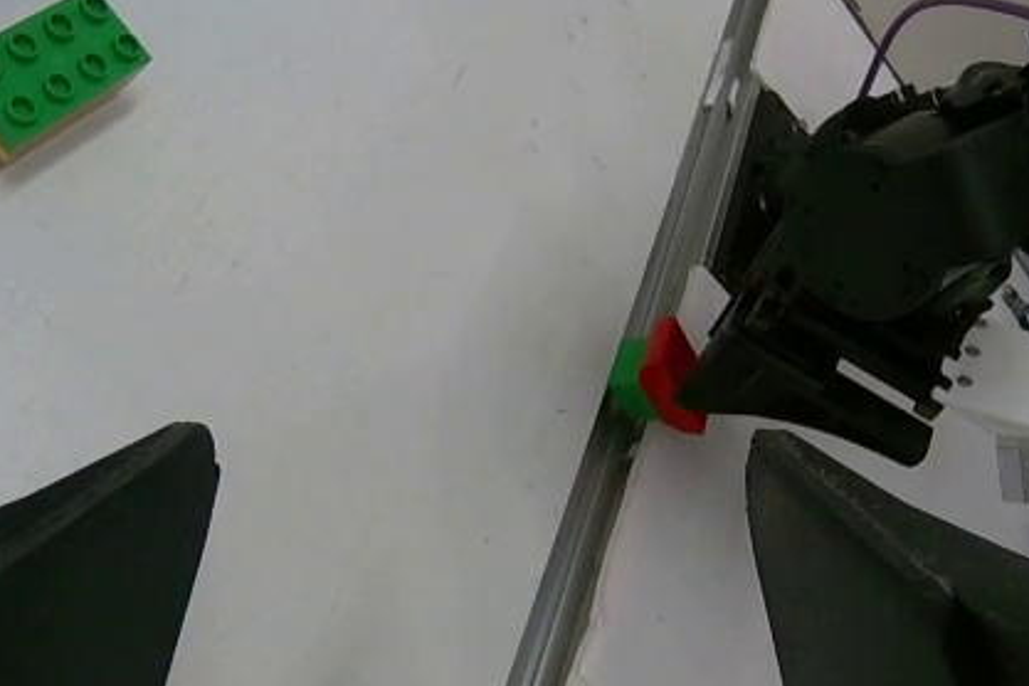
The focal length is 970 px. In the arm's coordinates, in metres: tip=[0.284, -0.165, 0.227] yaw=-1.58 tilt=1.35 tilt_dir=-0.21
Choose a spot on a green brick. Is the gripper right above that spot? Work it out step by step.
Green brick: pixel (25, 82)
Spot straight below the gripper: (26, 589)
Error right in the picture ≈ -0.038 m
Error up in the picture ≈ 0.154 m
Picture right, in the arm's axes = (cos(yaw), sin(yaw)) = (cos(-1.58), sin(-1.58)) = (-0.009, -1.000)
Picture up, in the arm's axes = (-sin(yaw), cos(yaw)) = (1.000, -0.009)
Move = error right × picture right + error up × picture up = -0.038 × (-0.009, -1.000) + 0.154 × (1.000, -0.009) = (0.154, 0.037) m
Target = tip + move = (0.284, -0.165) + (0.154, 0.037) = (0.438, -0.128) m
Distance to move = √(0.154² + 0.037²) = 0.158 m
Lined up (within 0.02 m)? 0.158 ≥ 0.02, so no
